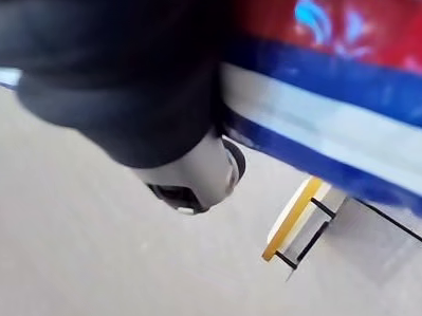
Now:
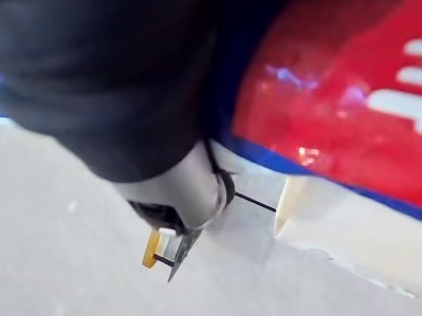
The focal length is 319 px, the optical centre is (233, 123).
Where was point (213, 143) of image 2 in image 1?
on the gripper
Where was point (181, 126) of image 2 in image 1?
on the gripper
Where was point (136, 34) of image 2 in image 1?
on the gripper
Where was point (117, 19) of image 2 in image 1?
on the gripper
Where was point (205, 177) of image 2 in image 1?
on the gripper
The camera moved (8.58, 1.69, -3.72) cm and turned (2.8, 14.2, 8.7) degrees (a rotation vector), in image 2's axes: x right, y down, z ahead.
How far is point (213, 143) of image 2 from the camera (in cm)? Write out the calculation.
In image 1: it moves with the camera, so can't triangulate
Estimated depth: about 8.2 cm
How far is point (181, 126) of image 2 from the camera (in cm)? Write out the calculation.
In image 1: it moves with the camera, so can't triangulate
Estimated depth: about 7.2 cm
